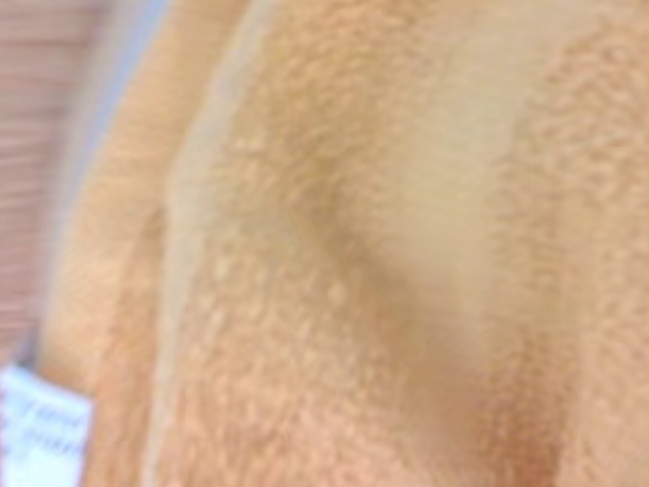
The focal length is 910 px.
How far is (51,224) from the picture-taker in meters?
0.202

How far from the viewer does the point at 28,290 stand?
20.3cm

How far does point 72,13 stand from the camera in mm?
203

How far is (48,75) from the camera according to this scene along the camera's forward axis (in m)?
0.203

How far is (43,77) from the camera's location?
0.204m

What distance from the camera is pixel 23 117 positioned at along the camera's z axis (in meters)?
0.204

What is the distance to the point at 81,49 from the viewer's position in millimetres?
202

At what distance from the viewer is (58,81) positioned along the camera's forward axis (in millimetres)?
203
